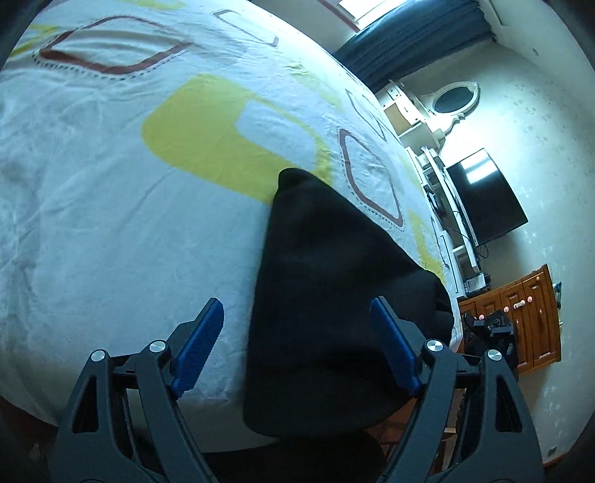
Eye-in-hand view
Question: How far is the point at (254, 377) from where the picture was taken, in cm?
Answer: Approx. 12.7 cm.

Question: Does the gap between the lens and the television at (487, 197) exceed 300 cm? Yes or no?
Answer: No.

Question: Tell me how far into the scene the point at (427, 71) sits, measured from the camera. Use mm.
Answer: Approx. 2172 mm.

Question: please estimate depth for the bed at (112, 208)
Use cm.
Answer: Approx. 11.1 cm.

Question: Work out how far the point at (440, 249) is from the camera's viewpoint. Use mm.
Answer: Approx. 702 mm.

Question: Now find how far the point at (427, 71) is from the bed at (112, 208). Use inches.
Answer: Approx. 144.7 in.

